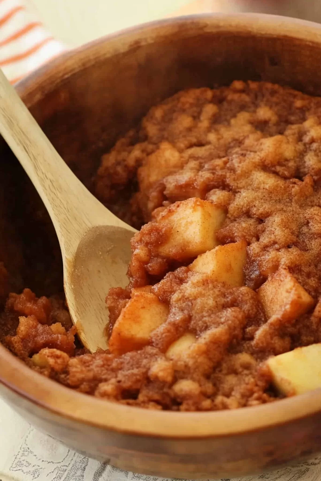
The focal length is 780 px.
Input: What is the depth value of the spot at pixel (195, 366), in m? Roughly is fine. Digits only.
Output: 0.25
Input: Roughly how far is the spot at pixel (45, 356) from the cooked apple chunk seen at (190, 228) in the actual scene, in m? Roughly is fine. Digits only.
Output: 0.07
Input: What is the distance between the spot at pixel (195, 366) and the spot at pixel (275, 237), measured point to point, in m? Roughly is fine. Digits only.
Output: 0.06
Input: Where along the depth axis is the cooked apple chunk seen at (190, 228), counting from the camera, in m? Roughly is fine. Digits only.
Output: 0.29
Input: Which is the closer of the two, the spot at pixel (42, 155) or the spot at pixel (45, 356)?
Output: spot at pixel (45, 356)
